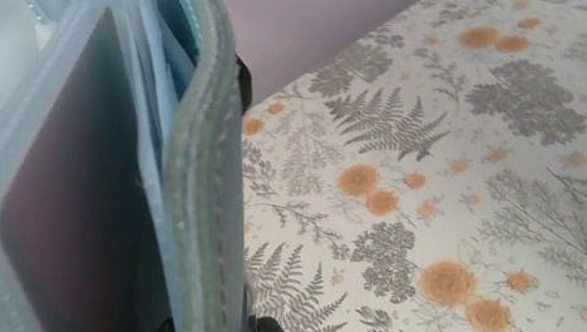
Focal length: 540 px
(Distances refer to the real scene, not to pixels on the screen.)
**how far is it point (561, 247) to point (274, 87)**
I'd say 42.4 cm.

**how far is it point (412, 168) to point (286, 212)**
I'd say 13.4 cm.

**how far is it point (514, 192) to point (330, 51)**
I'd say 36.0 cm.

